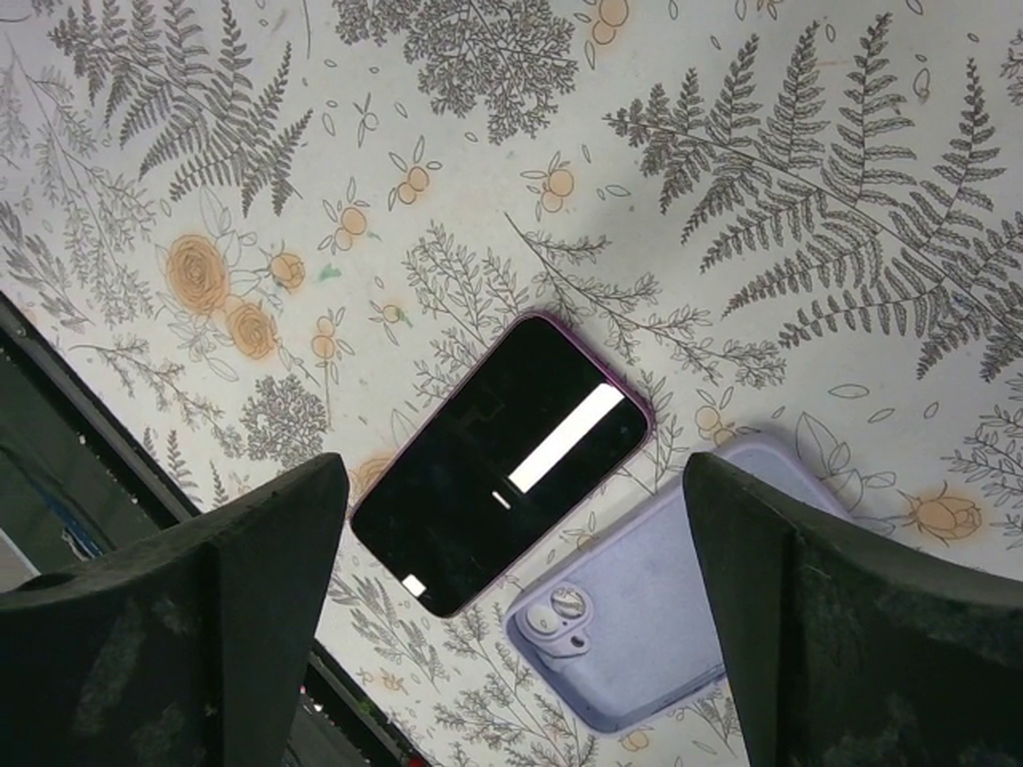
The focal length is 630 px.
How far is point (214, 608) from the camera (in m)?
0.087
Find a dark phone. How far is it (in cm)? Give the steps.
Location: (537, 424)
Opposite edges: (438, 411), (552, 525)
Size in pixels = sqrt((552 - 438)**2 + (525 - 411)**2) = 161 px
Actual size ~ 6.9 cm
Depth = focal length * actual size / size in pixels = 630 * 6.9 / 161 = 27.0 cm
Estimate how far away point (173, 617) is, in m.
0.077
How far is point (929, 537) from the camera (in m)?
0.221
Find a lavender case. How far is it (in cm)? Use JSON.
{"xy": [616, 627], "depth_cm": 27.2}
